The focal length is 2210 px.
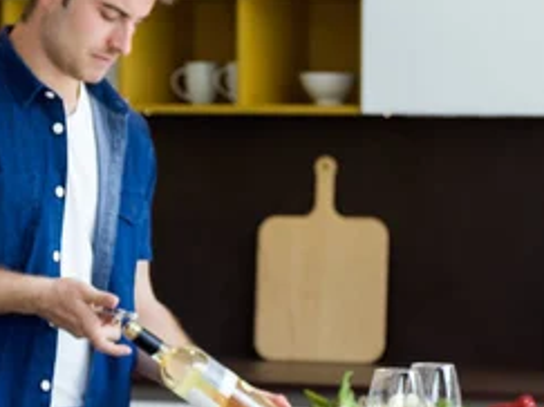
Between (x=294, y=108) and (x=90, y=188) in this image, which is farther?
(x=294, y=108)

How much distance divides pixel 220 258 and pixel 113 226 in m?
1.96

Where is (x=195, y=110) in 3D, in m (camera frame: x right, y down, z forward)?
(-0.18, -0.22, 5.31)

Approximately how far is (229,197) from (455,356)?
27.9 inches

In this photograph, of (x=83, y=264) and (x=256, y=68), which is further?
(x=256, y=68)

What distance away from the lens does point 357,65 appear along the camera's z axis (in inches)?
215

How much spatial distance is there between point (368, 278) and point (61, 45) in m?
1.98

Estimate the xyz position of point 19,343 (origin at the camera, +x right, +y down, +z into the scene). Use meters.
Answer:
(-0.40, 0.22, 3.54)

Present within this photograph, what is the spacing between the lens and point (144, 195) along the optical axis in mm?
3797

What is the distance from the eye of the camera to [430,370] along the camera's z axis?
2919mm

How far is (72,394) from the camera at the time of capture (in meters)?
3.61

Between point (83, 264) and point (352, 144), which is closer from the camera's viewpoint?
point (83, 264)

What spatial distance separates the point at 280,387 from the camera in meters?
4.92

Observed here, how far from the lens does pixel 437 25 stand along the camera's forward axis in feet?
16.5

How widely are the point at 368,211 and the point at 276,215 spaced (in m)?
0.24

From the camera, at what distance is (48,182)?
3.60 m

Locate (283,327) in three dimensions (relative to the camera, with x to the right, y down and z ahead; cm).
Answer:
(3, 31, 548)

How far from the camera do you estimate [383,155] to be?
18.0ft

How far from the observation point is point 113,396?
12.0ft

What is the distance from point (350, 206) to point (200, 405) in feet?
8.09

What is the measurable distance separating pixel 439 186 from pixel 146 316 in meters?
1.71
